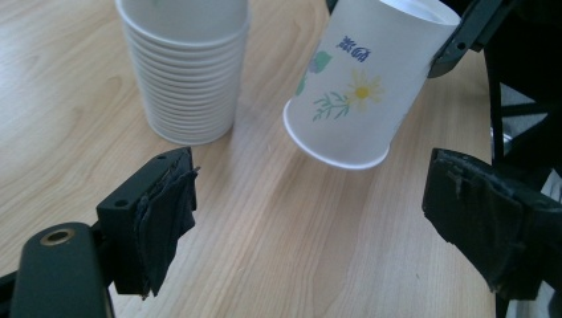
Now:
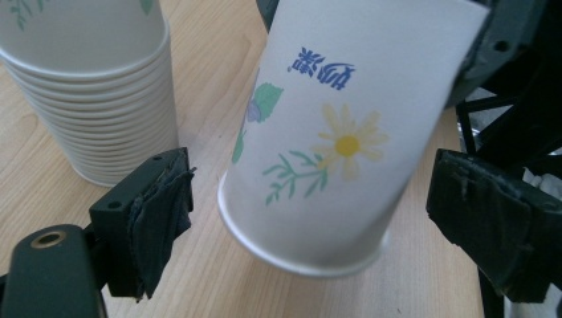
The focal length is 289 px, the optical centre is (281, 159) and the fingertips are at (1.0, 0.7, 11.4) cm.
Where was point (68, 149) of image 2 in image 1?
[154, 106]
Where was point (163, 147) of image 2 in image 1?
[226, 114]
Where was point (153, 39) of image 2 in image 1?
[237, 22]
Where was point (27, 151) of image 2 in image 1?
[113, 107]
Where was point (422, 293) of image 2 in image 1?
[440, 265]
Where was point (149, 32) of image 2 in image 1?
[235, 17]
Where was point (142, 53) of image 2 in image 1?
[230, 34]
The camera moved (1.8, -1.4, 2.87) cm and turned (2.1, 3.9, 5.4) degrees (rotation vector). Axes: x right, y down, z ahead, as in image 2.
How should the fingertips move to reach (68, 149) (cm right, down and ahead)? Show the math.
Same point in image 1: (154, 106)
Lens distortion: small
Without the rotation = (154, 106) rotated by (-2.1, -3.9, -5.4) degrees = (126, 129)
Parallax in x = 126 - 68 = 58 px
Pixels from centre = 126 - 281 = -155 px
Depth = (focal length * move right - pixels from centre * move ahead) / parallax = (289 * 1.8 - (-155) * 2.87) / 58 = (520.2 - (-444.85)) / 58 = 965.05 / 58 = 16.6 cm
Right of the camera: about -12.4 cm
Down from the camera: about -0.6 cm
From the fingertips = (right, down, depth) - fingertips = (-12.4, -0.6, 16.6) - (1.0, 0.7, 11.4) = (-13.4, -1.3, 5.2) cm
Is that point where the fingertips would close? no
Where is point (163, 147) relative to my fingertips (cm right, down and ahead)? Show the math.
Same point in image 1: (226, 114)
Lens distortion: small
Without the rotation = (226, 114) rotated by (-2.1, -3.9, -5.4) degrees = (202, 131)
Parallax in x = 202 - 163 = 39 px
Pixels from centre = 202 - 281 = -79 px
Depth = (focal length * move right - pixels from centre * move ahead) / parallax = (289 * 1.8 - (-79) * 2.87) / 39 = (520.2 - (-226.73)) / 39 = 746.93 / 39 = 19.2 cm
Right of the camera = (x - centre x) * depth / focal length = (163 - 281) * 19.2 / 289 = -7.8 cm
Down from the camera = (y - centre y) * depth / focal length = (147 - 159) * 19.2 / 289 = -0.8 cm
From the fingertips = (right, down, depth) - fingertips = (-7.8, -0.8, 19.2) - (1.0, 0.7, 11.4) = (-8.8, -1.5, 7.8) cm
Is that point where the fingertips would close? no
